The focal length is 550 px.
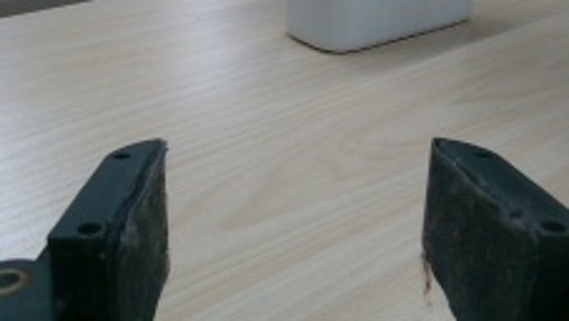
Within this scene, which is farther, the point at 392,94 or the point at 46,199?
the point at 392,94

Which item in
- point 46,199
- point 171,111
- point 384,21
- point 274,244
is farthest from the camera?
point 384,21

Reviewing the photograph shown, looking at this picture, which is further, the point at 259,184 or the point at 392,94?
the point at 392,94

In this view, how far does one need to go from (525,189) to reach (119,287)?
60 mm

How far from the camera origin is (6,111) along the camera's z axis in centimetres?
29.2

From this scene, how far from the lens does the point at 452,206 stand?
0.095m

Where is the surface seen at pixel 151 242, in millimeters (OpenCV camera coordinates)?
(-22, 14, 90)

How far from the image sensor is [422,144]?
0.264 m

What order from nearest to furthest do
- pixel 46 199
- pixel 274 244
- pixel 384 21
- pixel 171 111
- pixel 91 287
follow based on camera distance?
pixel 91 287
pixel 274 244
pixel 46 199
pixel 171 111
pixel 384 21

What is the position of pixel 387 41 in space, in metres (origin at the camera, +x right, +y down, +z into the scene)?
(0.070, -0.082, 0.374)

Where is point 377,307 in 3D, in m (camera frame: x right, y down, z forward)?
(0.029, 0.047, 0.177)

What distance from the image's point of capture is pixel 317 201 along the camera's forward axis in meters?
0.224

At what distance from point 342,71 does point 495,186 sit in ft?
0.857

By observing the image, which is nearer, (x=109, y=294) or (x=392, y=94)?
(x=109, y=294)

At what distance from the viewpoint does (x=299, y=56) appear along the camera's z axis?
0.361 meters

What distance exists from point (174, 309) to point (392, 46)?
0.261 m

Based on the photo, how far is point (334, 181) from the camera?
236 millimetres

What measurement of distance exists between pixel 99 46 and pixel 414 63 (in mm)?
218

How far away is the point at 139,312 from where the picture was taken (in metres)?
0.082

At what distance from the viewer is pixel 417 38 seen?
388 millimetres

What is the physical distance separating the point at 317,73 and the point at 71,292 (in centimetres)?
28.0

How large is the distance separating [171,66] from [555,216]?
11.78 inches

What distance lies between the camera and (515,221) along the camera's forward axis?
76 mm
